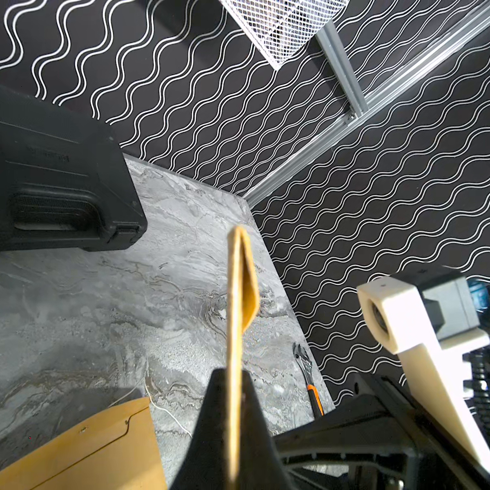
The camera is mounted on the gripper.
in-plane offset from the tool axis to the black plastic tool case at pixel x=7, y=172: Left: 0.218 metres, up: 0.017 metres
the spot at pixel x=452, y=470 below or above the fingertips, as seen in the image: Below
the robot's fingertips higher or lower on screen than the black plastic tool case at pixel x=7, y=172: Lower
